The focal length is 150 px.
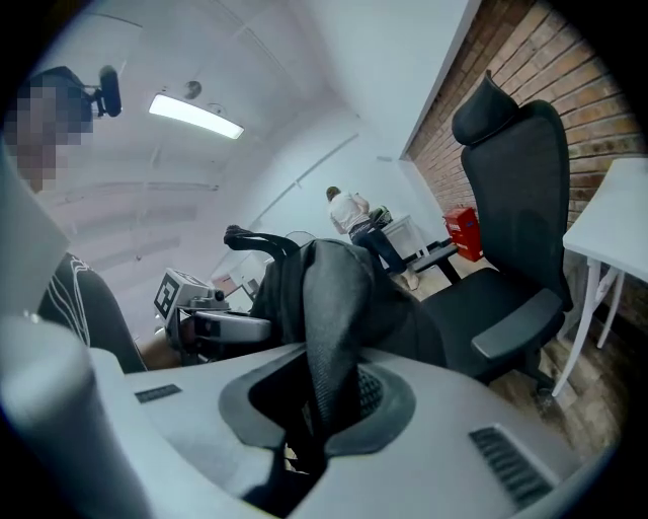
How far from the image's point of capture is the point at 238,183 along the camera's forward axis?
8.794ft

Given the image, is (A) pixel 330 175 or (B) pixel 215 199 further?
(B) pixel 215 199

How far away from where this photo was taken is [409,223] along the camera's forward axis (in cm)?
168.1

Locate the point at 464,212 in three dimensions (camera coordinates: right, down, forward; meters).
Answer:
(1.358, -0.497, 1.143)

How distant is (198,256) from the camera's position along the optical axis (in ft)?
11.942

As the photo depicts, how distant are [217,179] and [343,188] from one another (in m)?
2.800

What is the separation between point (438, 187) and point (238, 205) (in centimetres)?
345.7

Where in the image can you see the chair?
(516, 213)

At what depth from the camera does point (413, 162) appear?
1.703m

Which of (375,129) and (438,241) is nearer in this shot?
(375,129)

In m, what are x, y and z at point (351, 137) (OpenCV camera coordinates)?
(0.418, -1.929, 1.937)

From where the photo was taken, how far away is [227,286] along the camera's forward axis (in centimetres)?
361.7

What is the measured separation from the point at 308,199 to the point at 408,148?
1.667m

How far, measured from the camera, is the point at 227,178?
2.709m

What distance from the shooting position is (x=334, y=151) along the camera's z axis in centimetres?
208.1

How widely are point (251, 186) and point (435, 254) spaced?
314.0 cm

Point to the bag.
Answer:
(405, 325)

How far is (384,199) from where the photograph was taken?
208.4 cm

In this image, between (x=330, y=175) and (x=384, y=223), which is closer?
(x=384, y=223)
